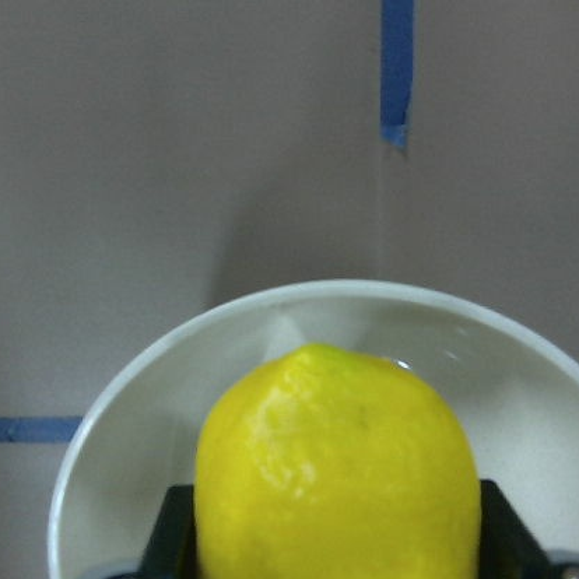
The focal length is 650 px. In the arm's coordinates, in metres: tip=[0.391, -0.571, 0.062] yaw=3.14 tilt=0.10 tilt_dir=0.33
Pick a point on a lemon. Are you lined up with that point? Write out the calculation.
Lemon: pixel (339, 485)
Spot straight below the gripper: (329, 513)
Offset right in the image ≈ 0.003 m
Offset up in the image ≈ 0.019 m
Image right, in the arm's axes = (cos(yaw), sin(yaw)) = (cos(3.14), sin(3.14)) = (-1.000, 0.002)
Image up, in the arm's axes = (-sin(yaw), cos(yaw)) = (-0.002, -1.000)
Move = offset right × image right + offset up × image up = 0.003 × (-1.000, 0.002) + 0.019 × (-0.002, -1.000) = (-0.003, -0.019) m
Goal = tip + move = (0.391, -0.571) + (-0.003, -0.019) = (0.388, -0.590) m
Length of the move = √((-0.003)² + (-0.019)²) = 0.019 m
Lined up (within 0.02 m)? 0.019 < 0.02, so yes
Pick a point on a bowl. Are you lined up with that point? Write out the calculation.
Bowl: pixel (550, 434)
Spot straight below the gripper: (329, 513)
Offset right in the image ≈ 0.065 m
Offset up in the image ≈ 0.004 m
Image right, in the arm's axes = (cos(yaw), sin(yaw)) = (cos(3.14), sin(3.14)) = (-1.000, 0.002)
Image up, in the arm's axes = (-sin(yaw), cos(yaw)) = (-0.002, -1.000)
Move = offset right × image right + offset up × image up = 0.065 × (-1.000, 0.002) + 0.004 × (-0.002, -1.000) = (-0.065, -0.004) m
Goal = tip + move = (0.391, -0.571) + (-0.065, -0.004) = (0.326, -0.575) m
Length of the move = √((-0.065)² + (-0.004)²) = 0.065 m
Lined up (within 0.02 m)? 0.065 ≥ 0.02, so no
